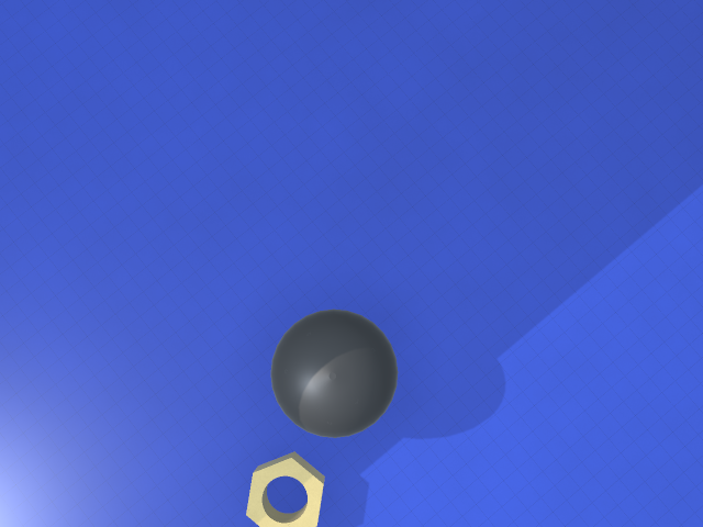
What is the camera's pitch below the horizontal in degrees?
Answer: 84
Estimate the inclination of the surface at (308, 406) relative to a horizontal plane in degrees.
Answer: 36
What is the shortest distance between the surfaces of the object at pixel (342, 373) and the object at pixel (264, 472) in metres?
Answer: 0.020
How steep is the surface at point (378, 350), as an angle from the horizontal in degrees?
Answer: 51
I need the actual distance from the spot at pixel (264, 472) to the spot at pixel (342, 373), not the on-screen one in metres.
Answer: 0.083
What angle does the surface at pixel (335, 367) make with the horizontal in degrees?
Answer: 9
